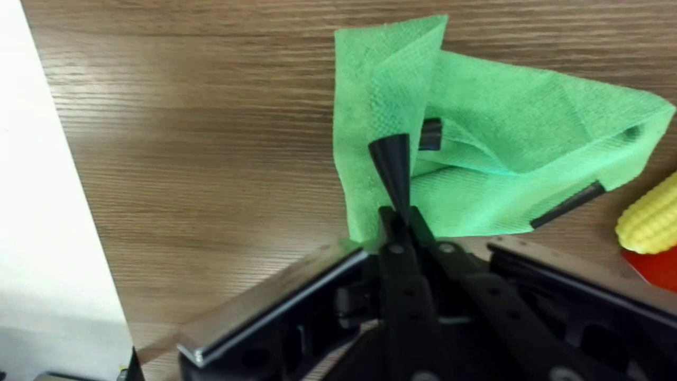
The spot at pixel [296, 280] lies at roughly eleven centimetres from the camera.
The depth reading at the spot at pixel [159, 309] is thirty-five centimetres.
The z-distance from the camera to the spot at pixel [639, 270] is twenty-four centimetres.
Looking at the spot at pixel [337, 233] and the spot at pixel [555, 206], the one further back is the spot at pixel [337, 233].
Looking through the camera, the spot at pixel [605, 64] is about twenty-two centimetres away.
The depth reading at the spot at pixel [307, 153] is twenty-seven centimetres.
